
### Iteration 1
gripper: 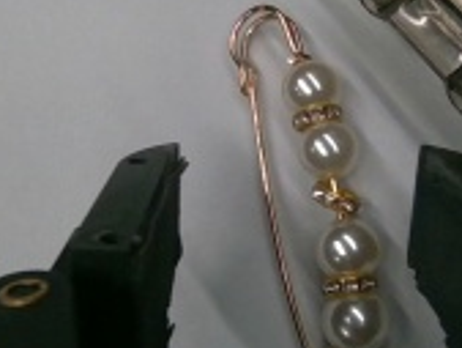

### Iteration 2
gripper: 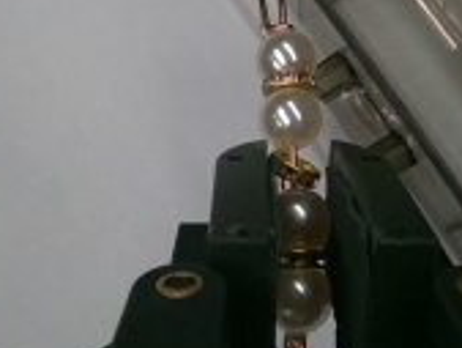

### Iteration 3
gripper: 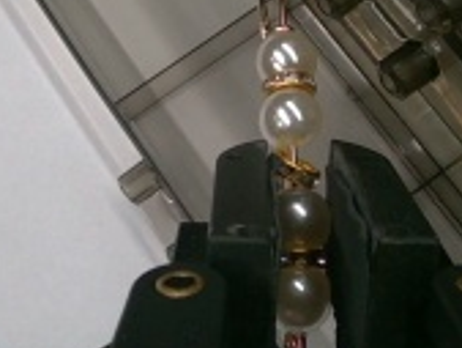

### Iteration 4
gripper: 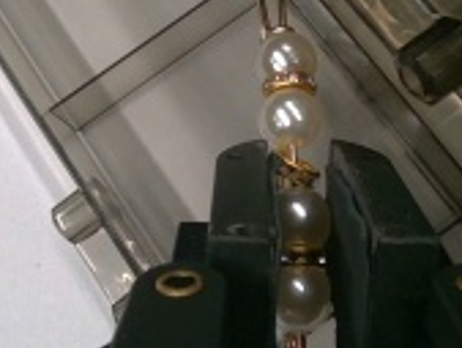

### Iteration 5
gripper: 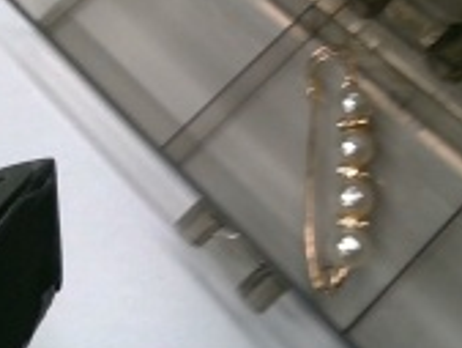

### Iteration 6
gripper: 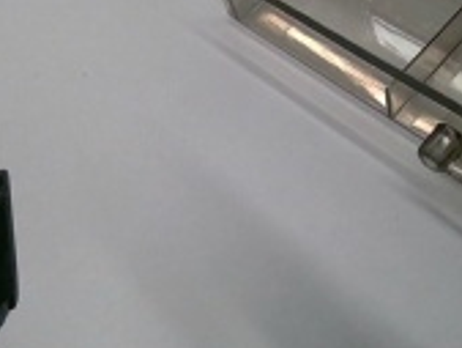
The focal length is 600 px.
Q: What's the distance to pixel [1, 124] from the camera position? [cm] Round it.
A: 23 centimetres
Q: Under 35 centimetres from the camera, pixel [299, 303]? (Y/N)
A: Y
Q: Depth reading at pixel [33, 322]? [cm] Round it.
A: 19 centimetres
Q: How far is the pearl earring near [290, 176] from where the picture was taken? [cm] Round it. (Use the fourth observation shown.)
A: 9 centimetres
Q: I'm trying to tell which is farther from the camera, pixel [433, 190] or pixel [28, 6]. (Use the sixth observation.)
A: pixel [28, 6]
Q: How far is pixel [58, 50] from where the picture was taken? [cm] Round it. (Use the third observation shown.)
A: 20 centimetres
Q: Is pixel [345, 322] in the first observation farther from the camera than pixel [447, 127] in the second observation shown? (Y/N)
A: N
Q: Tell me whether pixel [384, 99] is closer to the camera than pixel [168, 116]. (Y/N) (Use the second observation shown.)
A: Y
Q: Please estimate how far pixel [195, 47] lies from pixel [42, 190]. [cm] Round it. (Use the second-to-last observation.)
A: 12 centimetres
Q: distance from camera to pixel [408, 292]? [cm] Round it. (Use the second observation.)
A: 7 centimetres
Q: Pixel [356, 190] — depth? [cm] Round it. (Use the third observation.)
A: 8 centimetres
